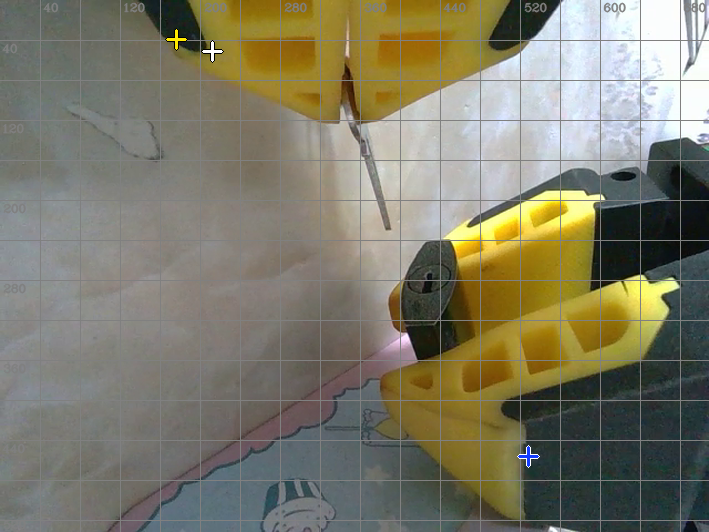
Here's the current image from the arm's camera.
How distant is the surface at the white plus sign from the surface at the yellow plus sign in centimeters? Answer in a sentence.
They're about 0.5 centimetres apart.
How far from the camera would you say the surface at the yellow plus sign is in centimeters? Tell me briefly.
Somewhere near 6.1 centimetres.
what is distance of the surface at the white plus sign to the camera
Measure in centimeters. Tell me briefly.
6.4 centimetres or so.
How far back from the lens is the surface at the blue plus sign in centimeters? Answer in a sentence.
The depth is 8.1 centimetres.
